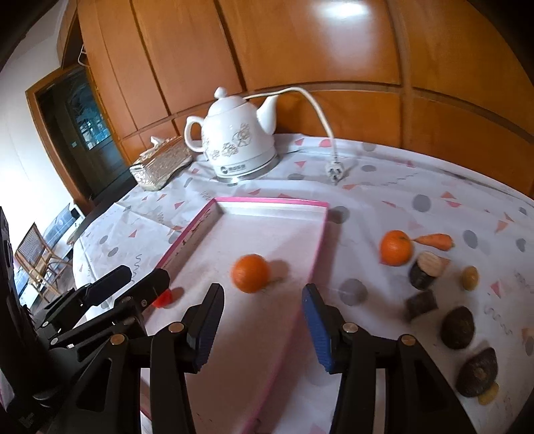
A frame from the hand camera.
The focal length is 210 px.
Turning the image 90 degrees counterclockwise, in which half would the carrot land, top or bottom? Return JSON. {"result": "top"}
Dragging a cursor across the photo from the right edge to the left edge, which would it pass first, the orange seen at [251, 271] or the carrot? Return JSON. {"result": "the carrot"}
